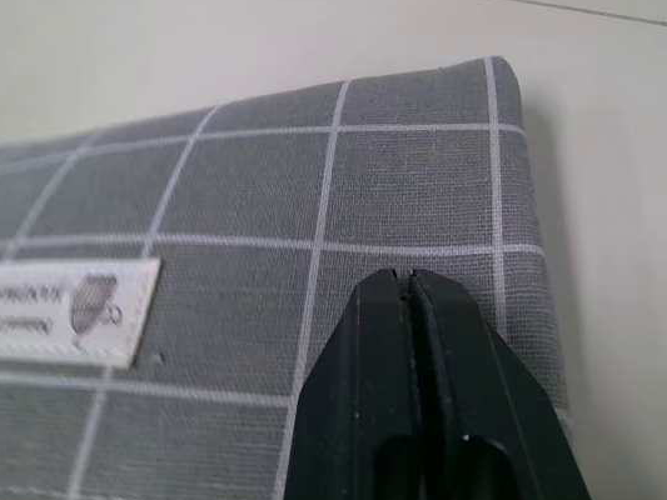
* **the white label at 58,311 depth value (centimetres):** 11.2
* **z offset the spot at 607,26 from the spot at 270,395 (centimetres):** 7.5
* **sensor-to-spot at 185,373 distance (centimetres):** 10.0
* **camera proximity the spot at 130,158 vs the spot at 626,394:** spot at 626,394
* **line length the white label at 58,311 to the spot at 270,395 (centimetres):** 5.5
